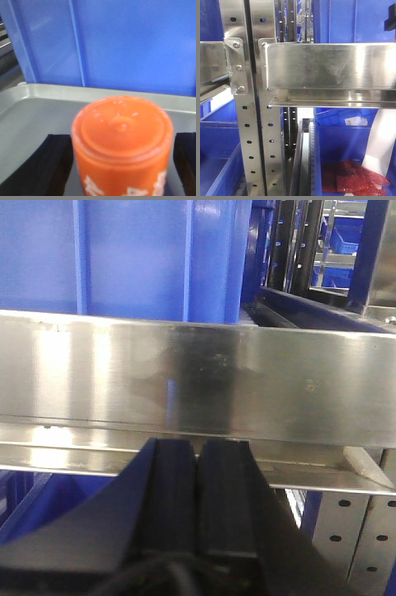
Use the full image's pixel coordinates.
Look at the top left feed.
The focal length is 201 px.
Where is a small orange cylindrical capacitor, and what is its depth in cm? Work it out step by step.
Position in the image: (122, 139)
Opposite edges: (73, 145), (171, 145)
Apparent size = 171 - 73 = 98 px
True size: about 4.3 cm
Depth = focal length * true size / apparent size = 201 * 4.3 / 98 = 8.8 cm
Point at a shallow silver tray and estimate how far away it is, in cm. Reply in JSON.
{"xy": [39, 106], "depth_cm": 25.0}
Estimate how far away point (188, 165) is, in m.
0.113
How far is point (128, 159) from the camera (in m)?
0.080
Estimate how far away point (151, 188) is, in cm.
9.1
